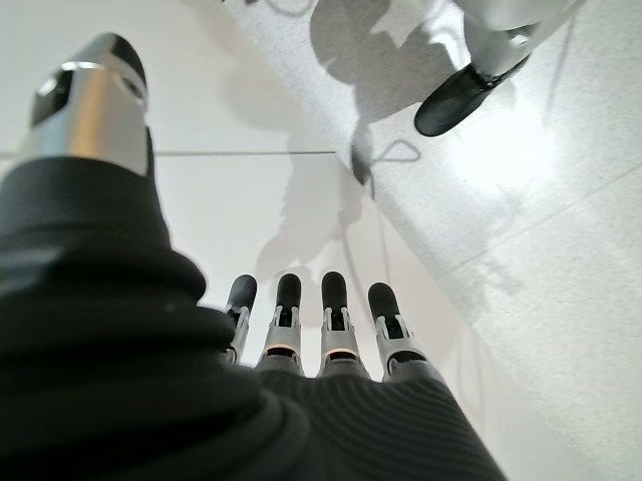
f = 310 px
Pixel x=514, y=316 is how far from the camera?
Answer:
About 58.3 cm from the camera.
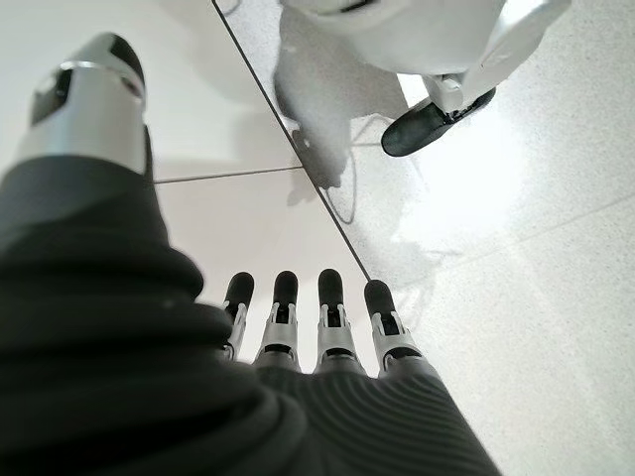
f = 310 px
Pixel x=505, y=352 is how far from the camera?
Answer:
About 60.6 cm from the camera.
